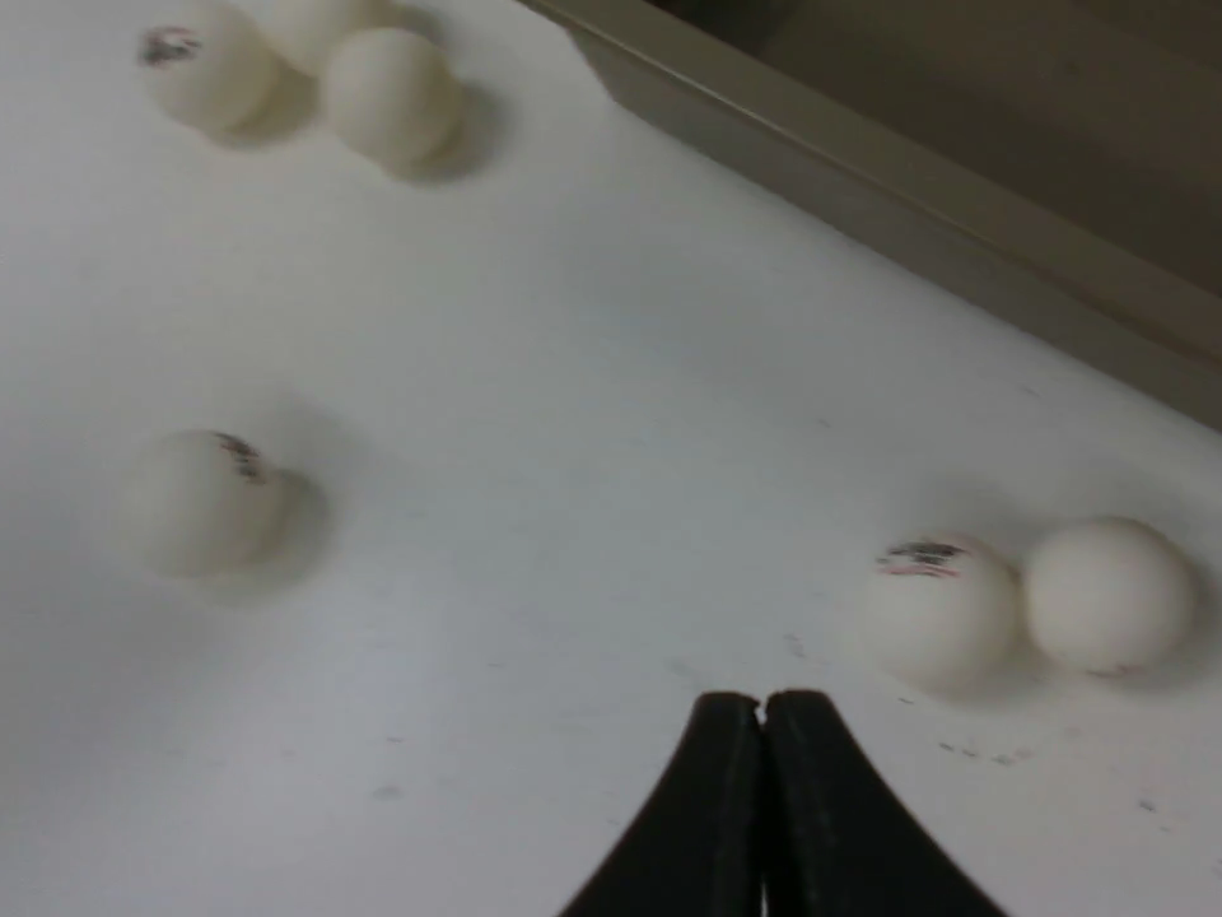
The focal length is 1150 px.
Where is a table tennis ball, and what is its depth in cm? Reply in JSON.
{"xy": [1111, 594], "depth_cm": 27.8}
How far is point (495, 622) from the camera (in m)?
0.317
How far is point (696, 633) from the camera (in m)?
0.313
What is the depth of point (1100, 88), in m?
0.366
